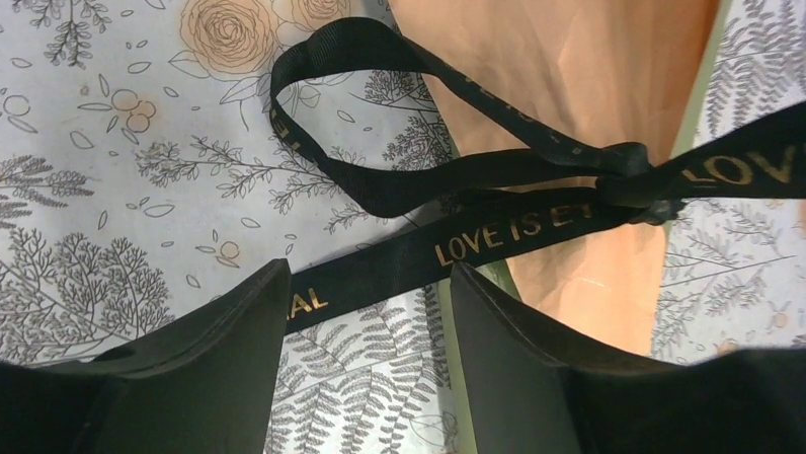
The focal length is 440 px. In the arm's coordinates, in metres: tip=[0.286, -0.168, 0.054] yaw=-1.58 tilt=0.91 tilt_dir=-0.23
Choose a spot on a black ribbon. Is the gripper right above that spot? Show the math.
Black ribbon: at (750, 164)
Spot straight below the gripper: (346, 258)
Error right in the image ≈ 0.069 m
Error up in the image ≈ 0.031 m
Image right, in the arm's axes = (cos(yaw), sin(yaw)) = (cos(-1.58), sin(-1.58)) = (-0.009, -1.000)
Image up, in the arm's axes = (-sin(yaw), cos(yaw)) = (1.000, -0.009)
Move = error right · image right + error up · image up = 0.069 · (-0.009, -1.000) + 0.031 · (1.000, -0.009) = (0.030, -0.069) m
Target = tip + move = (0.286, -0.168) + (0.030, -0.069) = (0.316, -0.237) m
Length of the move = √(0.030² + (-0.069)²) = 0.075 m
Lined up (within 0.02 m)? 0.075 ≥ 0.02, so no
